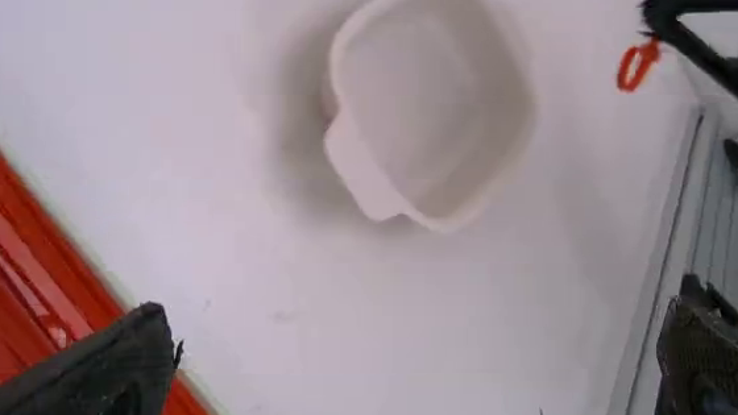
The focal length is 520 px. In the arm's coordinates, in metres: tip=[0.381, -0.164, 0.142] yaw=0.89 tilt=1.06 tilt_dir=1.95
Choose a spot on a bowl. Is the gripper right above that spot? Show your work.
Bowl: pixel (430, 103)
Where the gripper would land: (146, 346)
Gap right in the image: about 0.165 m
Gap up in the image: about 0.172 m
Image right, in the arm's axes = (cos(yaw), sin(yaw)) = (cos(0.89), sin(0.89)) = (0.629, 0.777)
Image up, in the arm's axes = (-sin(yaw), cos(yaw)) = (-0.777, 0.629)
Move = gap right * image right + gap up * image up = 0.165 * (0.629, 0.777) + 0.172 * (-0.777, 0.629) = (-0.030, 0.236) m
Goal = tip + move = (0.381, -0.164) + (-0.030, 0.236) = (0.351, 0.072) m
Length of the move = sqrt((-0.030)^2 + 0.236^2) = 0.238 m
Lined up (within 0.02 m)? 0.238 >= 0.02, so no
